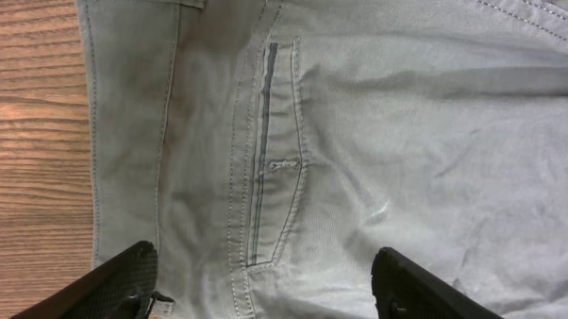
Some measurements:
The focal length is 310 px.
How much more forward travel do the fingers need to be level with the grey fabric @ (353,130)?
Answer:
Estimated 3.5 in.
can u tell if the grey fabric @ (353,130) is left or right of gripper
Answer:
That's right.
